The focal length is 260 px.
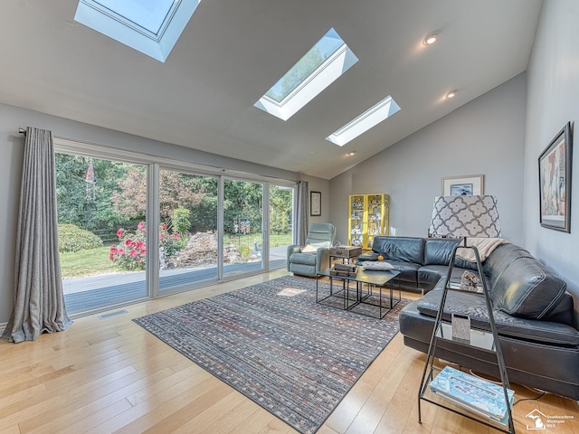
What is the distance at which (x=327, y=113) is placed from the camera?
3.93 metres

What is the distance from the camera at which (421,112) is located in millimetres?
4773

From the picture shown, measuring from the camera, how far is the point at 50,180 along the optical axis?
2.65m

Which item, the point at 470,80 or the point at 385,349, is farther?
the point at 470,80

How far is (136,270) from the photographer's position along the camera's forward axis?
3598 mm

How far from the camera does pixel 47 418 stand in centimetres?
153

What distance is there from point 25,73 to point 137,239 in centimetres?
203

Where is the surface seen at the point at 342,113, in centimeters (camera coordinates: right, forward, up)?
(82, 402, 160)

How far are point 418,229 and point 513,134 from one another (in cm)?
231

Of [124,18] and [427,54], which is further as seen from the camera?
[427,54]

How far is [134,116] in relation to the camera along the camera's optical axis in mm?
3035

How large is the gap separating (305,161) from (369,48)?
278 centimetres

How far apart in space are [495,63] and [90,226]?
613cm

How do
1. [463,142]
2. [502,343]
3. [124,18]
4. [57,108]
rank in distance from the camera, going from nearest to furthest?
[502,343] < [124,18] < [57,108] < [463,142]

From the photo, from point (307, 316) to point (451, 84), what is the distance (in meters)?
4.18

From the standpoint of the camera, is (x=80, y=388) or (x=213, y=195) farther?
(x=213, y=195)

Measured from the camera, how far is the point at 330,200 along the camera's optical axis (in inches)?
281

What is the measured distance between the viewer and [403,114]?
4629mm

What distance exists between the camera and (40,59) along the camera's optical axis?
2172mm

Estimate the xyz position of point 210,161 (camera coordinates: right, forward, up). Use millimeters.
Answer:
(-1300, 4270, 914)

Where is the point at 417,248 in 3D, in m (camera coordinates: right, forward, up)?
(2.10, 4.26, -0.51)

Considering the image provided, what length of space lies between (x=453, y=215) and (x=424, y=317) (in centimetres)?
85

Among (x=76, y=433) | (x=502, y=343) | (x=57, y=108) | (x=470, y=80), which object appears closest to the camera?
(x=76, y=433)
